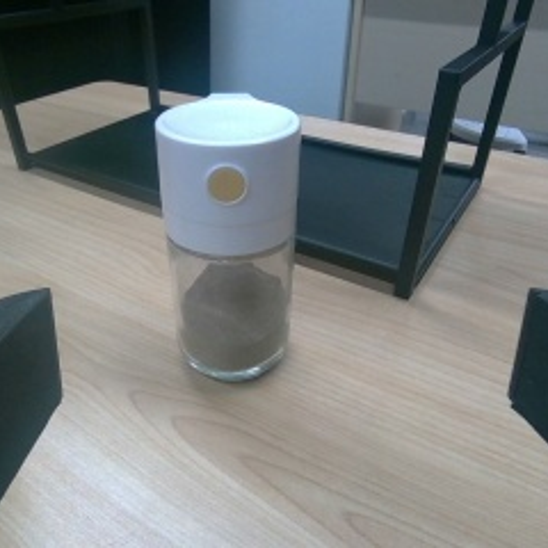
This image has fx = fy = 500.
measured depth of the white flip cap at pixel (x=227, y=135): 8 inches.
